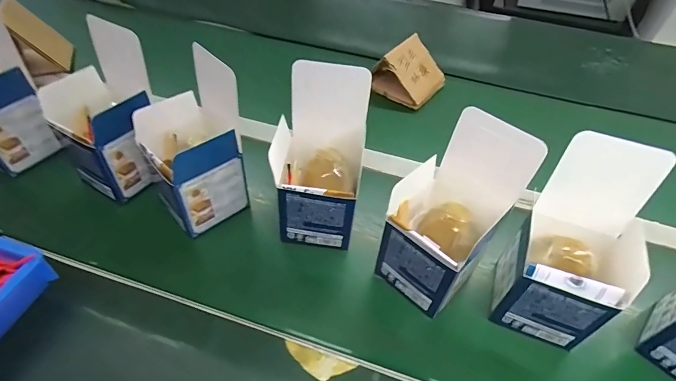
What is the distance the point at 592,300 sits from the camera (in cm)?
32.9

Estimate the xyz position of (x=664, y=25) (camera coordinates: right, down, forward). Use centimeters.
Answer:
(146.3, -73.6, 172.1)

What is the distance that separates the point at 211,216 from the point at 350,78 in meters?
0.223

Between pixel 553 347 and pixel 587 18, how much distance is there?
6.474 feet

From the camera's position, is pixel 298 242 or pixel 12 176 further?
pixel 12 176

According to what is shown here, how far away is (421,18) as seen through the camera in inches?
37.77

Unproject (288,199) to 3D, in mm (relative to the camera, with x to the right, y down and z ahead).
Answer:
(-52, 9, 402)

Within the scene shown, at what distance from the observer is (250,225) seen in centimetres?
50.3

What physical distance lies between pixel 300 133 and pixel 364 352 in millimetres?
286

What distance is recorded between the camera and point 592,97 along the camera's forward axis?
75.6 centimetres

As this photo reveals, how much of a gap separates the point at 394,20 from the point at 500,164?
0.739m

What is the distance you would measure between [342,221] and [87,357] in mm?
285

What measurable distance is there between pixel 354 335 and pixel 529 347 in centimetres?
20.1

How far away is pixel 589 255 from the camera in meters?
0.347

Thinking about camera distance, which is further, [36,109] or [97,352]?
[36,109]

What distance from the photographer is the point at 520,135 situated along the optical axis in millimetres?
323

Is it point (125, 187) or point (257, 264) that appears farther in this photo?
point (257, 264)

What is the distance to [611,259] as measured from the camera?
1.191 ft

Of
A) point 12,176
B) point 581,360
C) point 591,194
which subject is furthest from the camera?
point 12,176

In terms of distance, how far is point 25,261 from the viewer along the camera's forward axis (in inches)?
14.03

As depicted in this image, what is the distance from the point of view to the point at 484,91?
0.831 metres

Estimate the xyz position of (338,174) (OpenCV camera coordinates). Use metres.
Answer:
(0.000, -0.018, 0.418)

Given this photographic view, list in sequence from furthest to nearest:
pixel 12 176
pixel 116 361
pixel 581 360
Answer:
pixel 12 176 → pixel 581 360 → pixel 116 361
